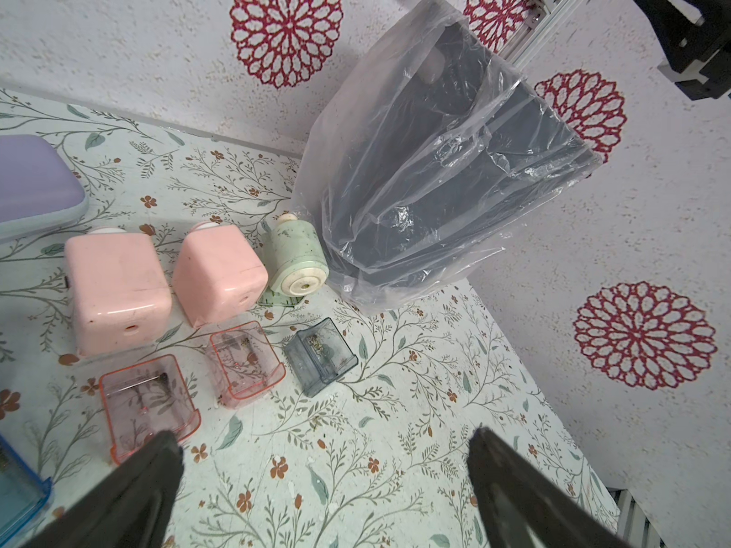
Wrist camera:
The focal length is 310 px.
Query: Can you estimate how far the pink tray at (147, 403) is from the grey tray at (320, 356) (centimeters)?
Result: Somewhere around 16.1 centimeters.
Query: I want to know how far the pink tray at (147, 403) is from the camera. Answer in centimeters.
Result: The pink tray at (147, 403) sits about 21.7 centimeters away.
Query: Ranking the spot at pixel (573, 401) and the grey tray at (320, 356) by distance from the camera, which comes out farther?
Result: The spot at pixel (573, 401) is more distant.
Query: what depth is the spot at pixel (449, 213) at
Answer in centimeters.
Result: The depth is 30.3 centimeters.
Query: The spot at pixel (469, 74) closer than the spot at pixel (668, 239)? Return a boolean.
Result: True
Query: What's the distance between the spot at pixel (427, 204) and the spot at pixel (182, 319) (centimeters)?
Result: Close to 25.2 centimeters.
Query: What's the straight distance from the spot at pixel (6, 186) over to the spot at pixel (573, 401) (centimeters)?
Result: My estimate is 85.9 centimeters.
